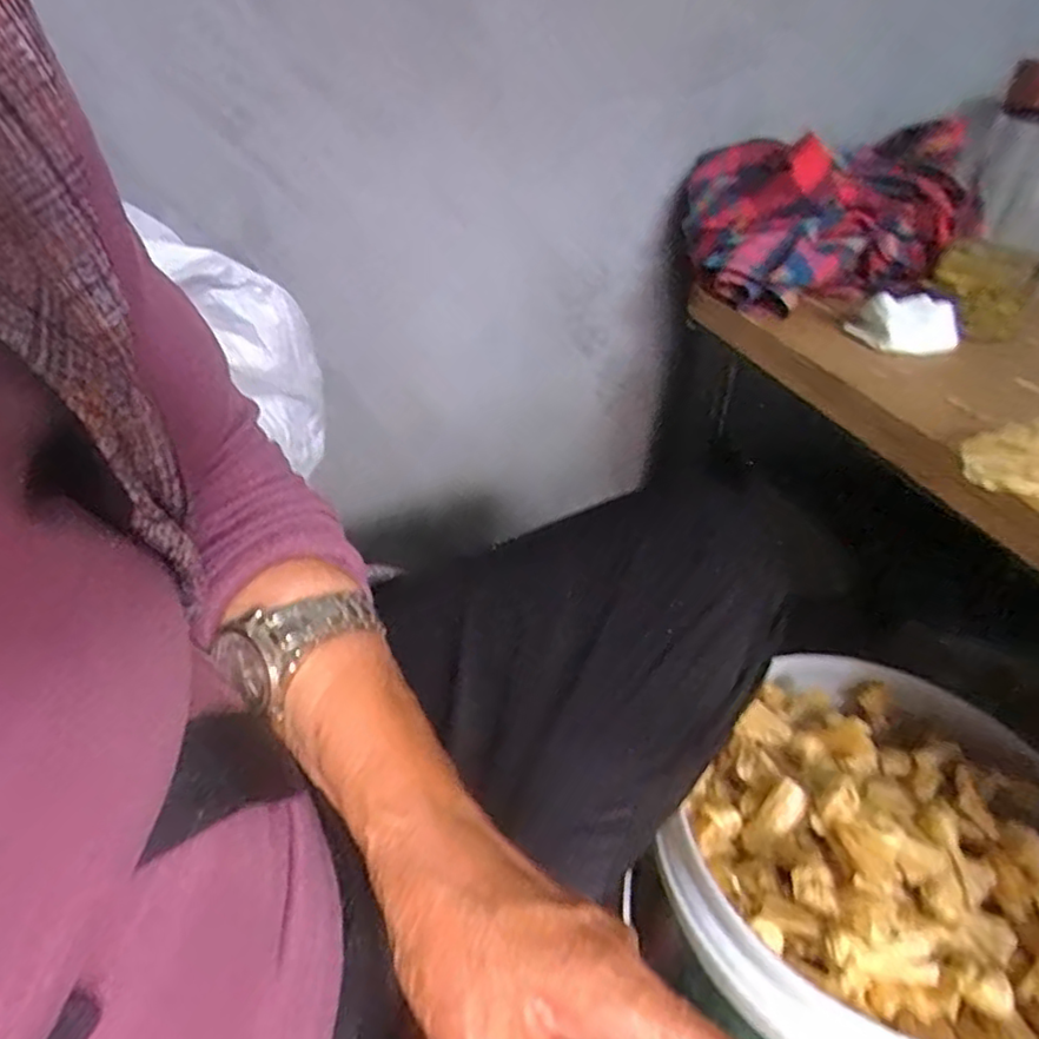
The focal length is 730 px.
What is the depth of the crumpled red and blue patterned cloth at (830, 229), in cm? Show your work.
Endpoints: (684, 250), (976, 195)
Physical size ≈ 25.4 cm
Apparent size = √((976 − 684)² + (250 − 195)²) = 297 px
Depth = focal length × physical size / apparent size = 730 × 25.4 / 297 = 62.4 cm
